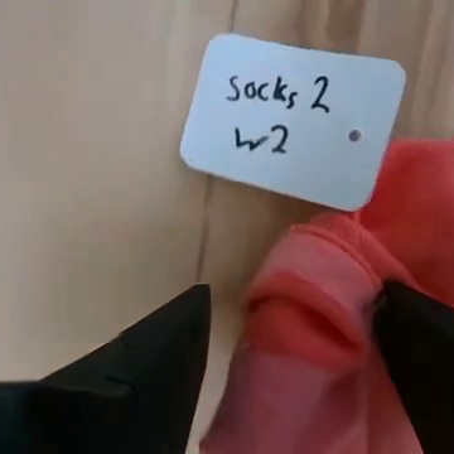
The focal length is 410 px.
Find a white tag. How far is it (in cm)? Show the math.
Position in the image: (290, 120)
Edges: (195, 88), (389, 141)
Size in pixels = √((389 - 195)² + (141 - 88)²) = 201 px
Physical size ≈ 4.9 cm
Depth = focal length × physical size / size in pixels = 410 × 4.9 / 201 = 10.0 cm
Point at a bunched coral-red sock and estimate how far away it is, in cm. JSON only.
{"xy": [439, 273], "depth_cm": 9.7}
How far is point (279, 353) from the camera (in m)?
0.091
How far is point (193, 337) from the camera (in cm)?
9.2
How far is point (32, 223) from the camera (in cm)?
10.8
